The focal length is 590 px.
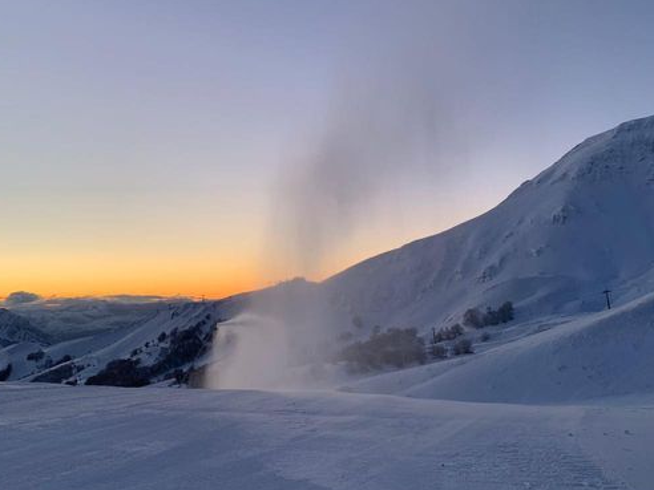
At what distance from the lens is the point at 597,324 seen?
40925 millimetres

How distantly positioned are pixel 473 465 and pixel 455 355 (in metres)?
49.9

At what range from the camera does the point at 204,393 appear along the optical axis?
62.0 feet

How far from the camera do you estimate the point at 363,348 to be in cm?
7027

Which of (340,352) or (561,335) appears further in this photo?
(340,352)

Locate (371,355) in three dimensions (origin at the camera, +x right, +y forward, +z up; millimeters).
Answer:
(4864, 65669, -12337)

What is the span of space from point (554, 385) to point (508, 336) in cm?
3252

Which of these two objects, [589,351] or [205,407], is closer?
[205,407]

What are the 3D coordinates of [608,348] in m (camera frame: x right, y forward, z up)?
(17.72, 38.10, -6.58)

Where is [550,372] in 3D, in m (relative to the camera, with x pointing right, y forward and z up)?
(13.61, 36.56, -7.81)

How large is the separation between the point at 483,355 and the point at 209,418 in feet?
107

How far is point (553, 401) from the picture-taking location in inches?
1325

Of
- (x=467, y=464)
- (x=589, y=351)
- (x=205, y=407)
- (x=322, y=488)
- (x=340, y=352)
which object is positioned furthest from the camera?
(x=340, y=352)

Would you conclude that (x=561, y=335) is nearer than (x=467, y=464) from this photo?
No

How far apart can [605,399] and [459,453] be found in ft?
88.6

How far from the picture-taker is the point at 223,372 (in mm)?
72923

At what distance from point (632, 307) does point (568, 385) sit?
38.1 feet

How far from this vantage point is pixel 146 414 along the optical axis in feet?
43.7

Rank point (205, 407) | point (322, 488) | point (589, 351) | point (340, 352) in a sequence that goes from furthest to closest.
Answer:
point (340, 352)
point (589, 351)
point (205, 407)
point (322, 488)

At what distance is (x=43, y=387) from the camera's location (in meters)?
20.2

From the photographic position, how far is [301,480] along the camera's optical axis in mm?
7800

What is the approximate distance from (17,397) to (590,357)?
33.0 metres

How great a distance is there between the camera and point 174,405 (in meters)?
15.1
